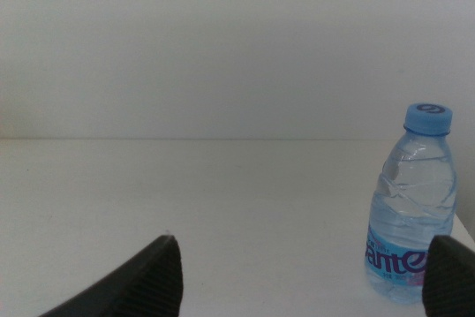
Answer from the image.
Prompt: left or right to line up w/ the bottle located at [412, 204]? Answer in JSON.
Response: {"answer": "right"}

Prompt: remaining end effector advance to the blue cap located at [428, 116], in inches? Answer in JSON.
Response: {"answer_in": 6.5}

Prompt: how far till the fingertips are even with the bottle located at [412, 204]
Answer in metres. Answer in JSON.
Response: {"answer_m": 0.165}

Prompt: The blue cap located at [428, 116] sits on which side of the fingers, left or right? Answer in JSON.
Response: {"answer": "right"}

